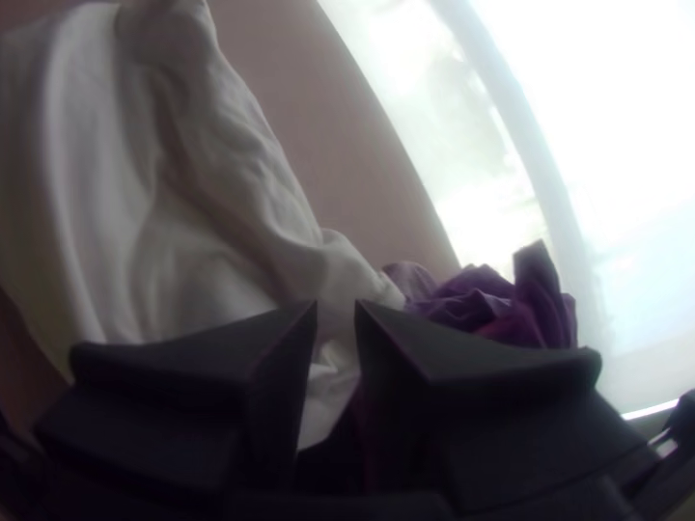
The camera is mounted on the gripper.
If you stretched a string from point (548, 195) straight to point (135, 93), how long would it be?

roughly 0.624 m

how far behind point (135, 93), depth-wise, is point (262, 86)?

My estimate is 0.143 m.

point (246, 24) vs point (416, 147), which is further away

Point (416, 147) is more distant.

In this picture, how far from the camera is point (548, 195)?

Around 0.523 m.

